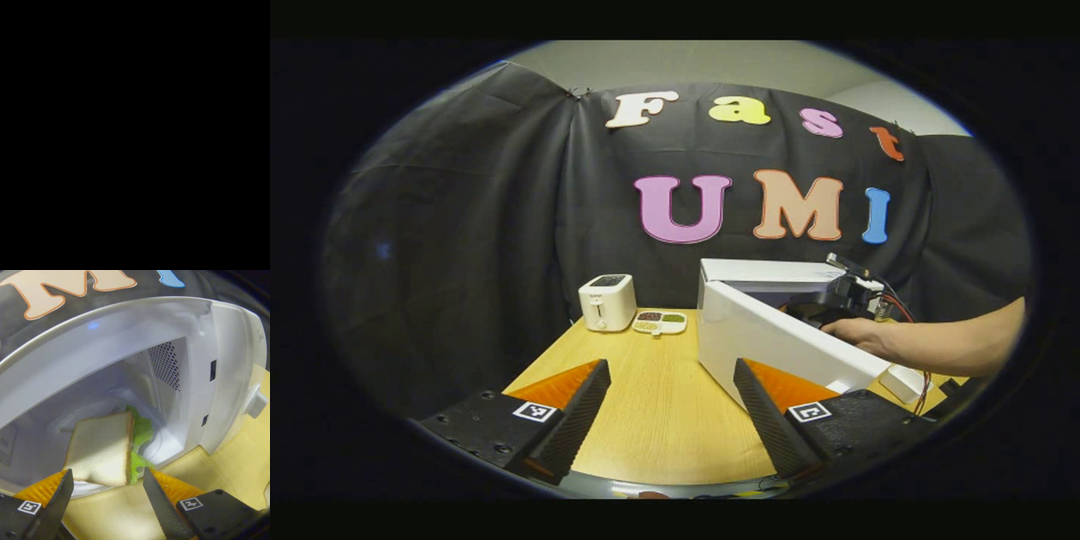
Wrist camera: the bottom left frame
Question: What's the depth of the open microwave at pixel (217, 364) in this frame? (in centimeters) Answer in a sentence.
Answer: From where the picture was taken, the open microwave at pixel (217, 364) is about 10 cm away.

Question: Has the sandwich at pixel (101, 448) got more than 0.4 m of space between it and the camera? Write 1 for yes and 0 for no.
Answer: 0

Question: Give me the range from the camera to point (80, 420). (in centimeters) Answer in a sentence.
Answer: Point (80, 420) appears at a camera distance of 25 cm.

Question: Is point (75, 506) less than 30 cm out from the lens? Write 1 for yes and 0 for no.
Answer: 1

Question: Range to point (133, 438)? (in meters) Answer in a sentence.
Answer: The estimated depth of point (133, 438) from the camera is 0.21 m.

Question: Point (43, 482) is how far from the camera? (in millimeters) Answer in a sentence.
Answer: Measured from the camera, point (43, 482) is 82 mm away.

